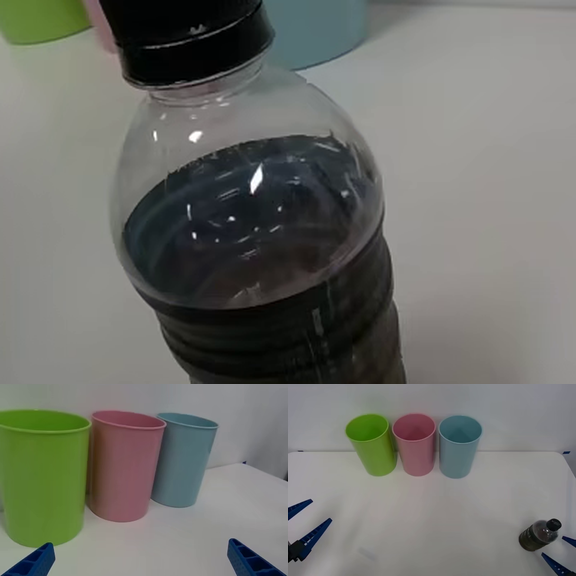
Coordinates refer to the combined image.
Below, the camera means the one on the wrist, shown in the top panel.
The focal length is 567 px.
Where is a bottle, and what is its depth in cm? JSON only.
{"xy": [265, 283], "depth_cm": 12.2}
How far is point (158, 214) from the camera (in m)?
0.12
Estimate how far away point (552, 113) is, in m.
0.38
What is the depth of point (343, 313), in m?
0.14
